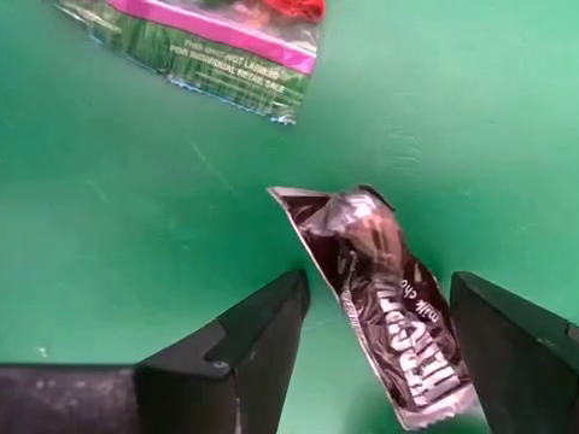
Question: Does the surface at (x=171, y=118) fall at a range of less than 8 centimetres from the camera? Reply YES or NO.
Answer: NO.

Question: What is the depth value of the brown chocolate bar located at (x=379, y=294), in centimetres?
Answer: 9.9 centimetres.

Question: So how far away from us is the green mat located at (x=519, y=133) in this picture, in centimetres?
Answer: 10.3 centimetres.

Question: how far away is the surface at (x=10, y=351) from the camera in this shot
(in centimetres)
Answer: 11.2 centimetres.

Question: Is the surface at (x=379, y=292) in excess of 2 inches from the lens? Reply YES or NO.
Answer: YES.

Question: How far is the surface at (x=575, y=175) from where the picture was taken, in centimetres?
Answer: 10.7 centimetres.

